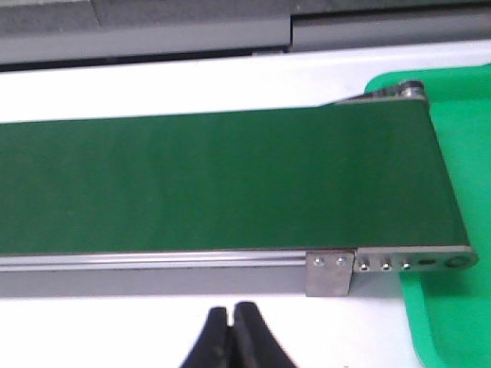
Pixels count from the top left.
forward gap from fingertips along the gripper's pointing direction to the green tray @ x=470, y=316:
21 centimeters
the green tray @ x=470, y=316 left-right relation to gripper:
Right
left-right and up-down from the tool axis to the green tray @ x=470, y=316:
18 centimeters right, 13 centimeters down
